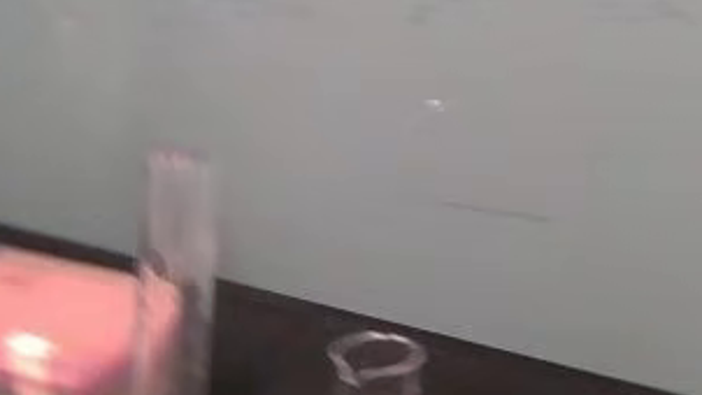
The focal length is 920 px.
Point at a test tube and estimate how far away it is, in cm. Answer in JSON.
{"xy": [180, 245], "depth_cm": 21.3}
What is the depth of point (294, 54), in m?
0.822
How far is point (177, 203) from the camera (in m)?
0.211
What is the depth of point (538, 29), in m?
0.720
